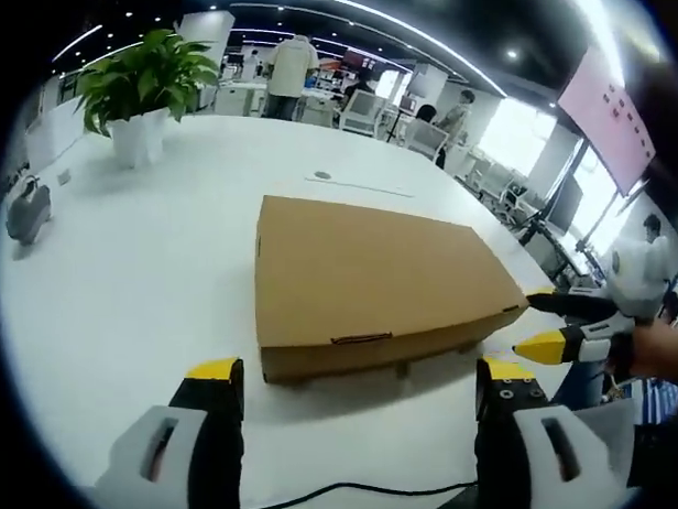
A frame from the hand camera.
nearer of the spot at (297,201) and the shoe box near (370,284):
shoe box near (370,284)
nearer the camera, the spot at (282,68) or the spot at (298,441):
spot at (298,441)
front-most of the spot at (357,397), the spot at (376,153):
spot at (357,397)
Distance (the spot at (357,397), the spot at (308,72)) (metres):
2.828
